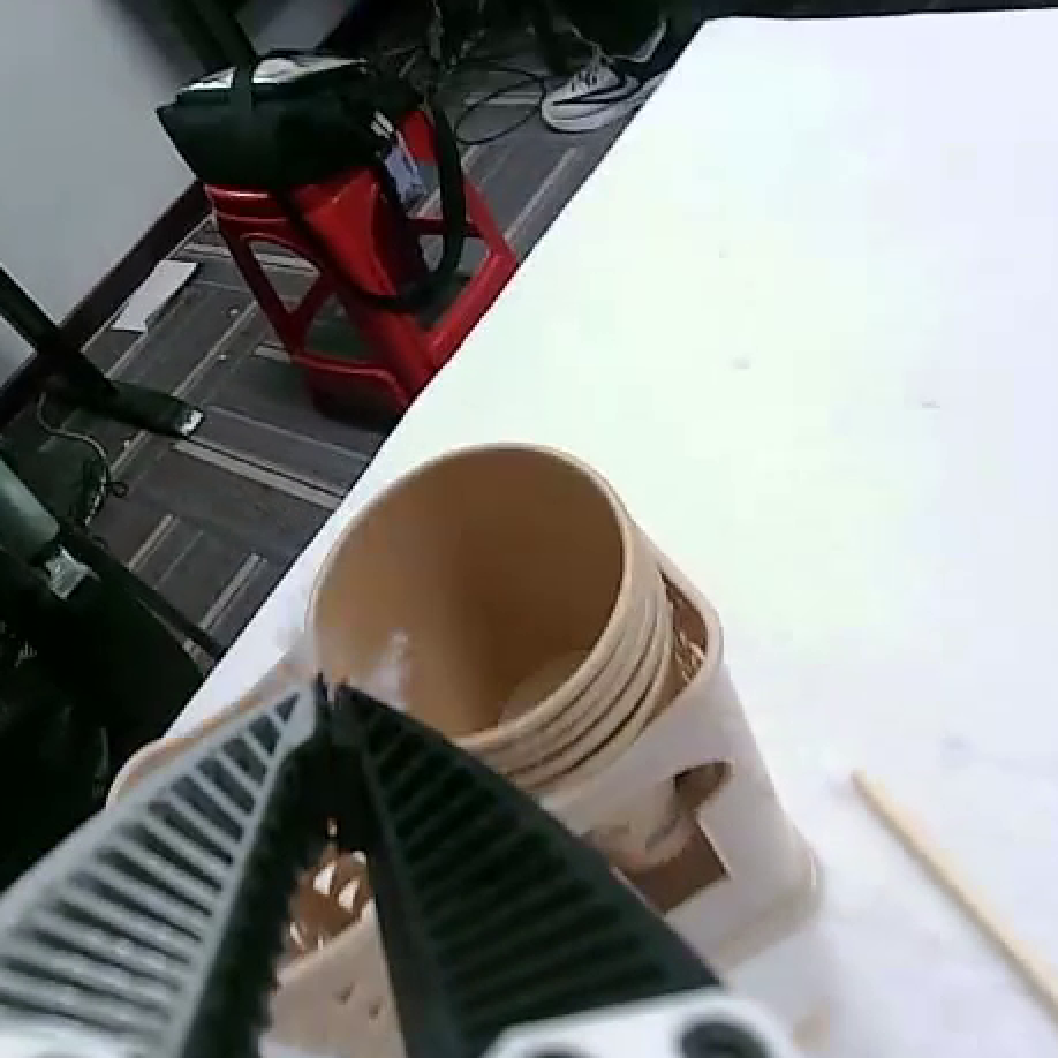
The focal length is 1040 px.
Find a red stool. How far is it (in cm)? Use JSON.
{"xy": [349, 210], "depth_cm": 143.0}
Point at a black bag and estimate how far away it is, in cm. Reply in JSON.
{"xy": [298, 118], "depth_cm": 134.6}
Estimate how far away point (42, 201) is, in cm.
210.3
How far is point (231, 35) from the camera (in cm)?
209.5
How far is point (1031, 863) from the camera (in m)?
0.308
